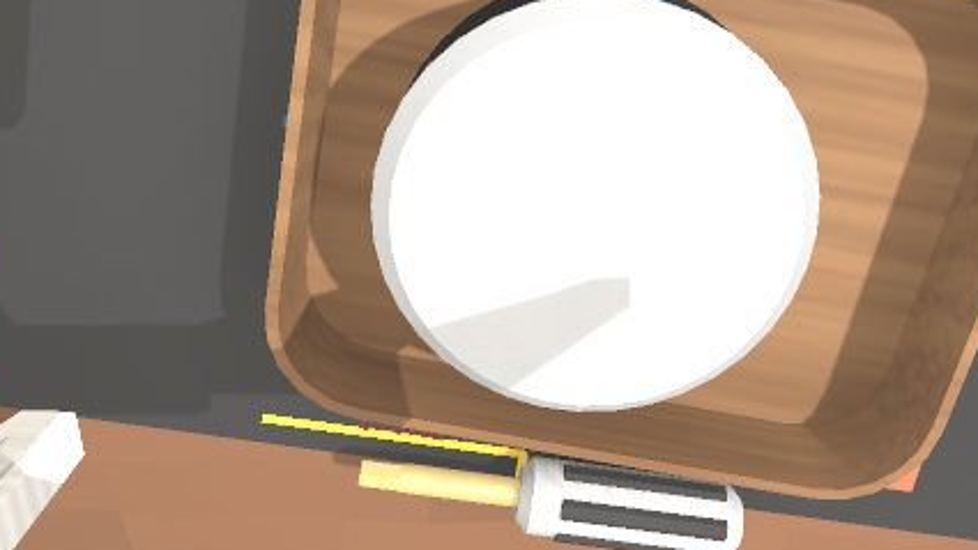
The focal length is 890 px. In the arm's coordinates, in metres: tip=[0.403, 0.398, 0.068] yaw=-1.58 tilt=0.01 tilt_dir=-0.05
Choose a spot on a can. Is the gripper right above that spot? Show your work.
Can: at (594, 196)
Going straight down, the gripper lands at: (535, 221)
Offset right in the image ≈ 0.011 m
Offset up in the image ≈ 0.005 m
Image right, in the arm's axes = (cos(yaw), sin(yaw)) = (cos(-1.58), sin(-1.58)) = (-0.009, -1.000)
Image up, in the arm's axes = (-sin(yaw), cos(yaw)) = (1.000, -0.009)
Move = offset right * image right + offset up * image up = 0.011 * (-0.009, -1.000) + 0.005 * (1.000, -0.009) = (0.005, -0.011) m
Target = tip + move = (0.403, 0.398) + (0.005, -0.011) = (0.408, 0.387) m
Length of the move = sqrt(0.005^2 + (-0.011)^2) = 0.012 m
Lined up (within 0.02 m)? 0.012 < 0.02, so yes
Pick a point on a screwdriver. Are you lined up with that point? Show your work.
Screwdriver: at (590, 502)
Going straight down, the gripper lands at: (535, 221)
Offset right in the image ≈ 0.012 m
Offset up in the image ≈ -0.080 m
Image right, in the arm's axes = (cos(yaw), sin(yaw)) = (cos(-1.58), sin(-1.58)) = (-0.009, -1.000)
Image up, in the arm's axes = (-sin(yaw), cos(yaw)) = (1.000, -0.009)
Move = offset right * image right + offset up * image up = 0.012 * (-0.009, -1.000) + (-0.080) * (1.000, -0.009) = (-0.080, -0.011) m
Target = tip + move = (0.403, 0.398) + (-0.080, -0.011) = (0.323, 0.387) m
Length of the move = sqrt((-0.080)^2 + (-0.011)^2) = 0.081 m
Lined up (within 0.02 m)? 0.081 >= 0.02, so no
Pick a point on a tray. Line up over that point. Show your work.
Tray: at (873, 93)
Going straight down, the gripper lands at: (535, 221)
Offset right in the image ≈ 0.073 m
Offset up in the image ≈ 0.015 m
Image right, in the arm's axes = (cos(yaw), sin(yaw)) = (cos(-1.58), sin(-1.58)) = (-0.009, -1.000)
Image up, in the arm's axes = (-sin(yaw), cos(yaw)) = (1.000, -0.009)
Move = offset right * image right + offset up * image up = 0.073 * (-0.009, -1.000) + 0.015 * (1.000, -0.009) = (0.014, -0.073) m
Target = tip + move = (0.403, 0.398) + (0.014, -0.073) = (0.417, 0.325) m
Length of the move = sqrt(0.014^2 + (-0.073)^2) = 0.074 m
Lined up already (within 0.02 m)? 0.074 >= 0.02, so no
